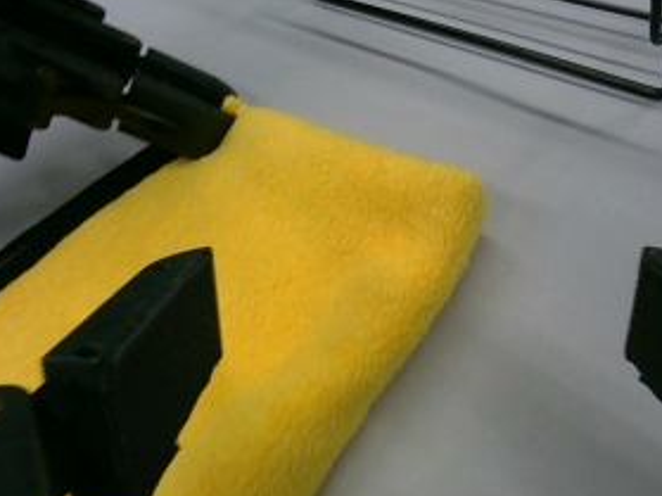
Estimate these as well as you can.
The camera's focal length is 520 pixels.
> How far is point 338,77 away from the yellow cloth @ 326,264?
Looks like 12.3cm.
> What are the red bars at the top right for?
The bars at the top right are black, not red, and their purpose isn't clear.
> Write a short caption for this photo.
A fuzzy yellow cloth lies on a pale surface among black robot grippers.
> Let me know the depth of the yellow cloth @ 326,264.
15.9cm.
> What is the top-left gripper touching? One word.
Cloth
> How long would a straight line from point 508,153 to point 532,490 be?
I'd say 11.6cm.
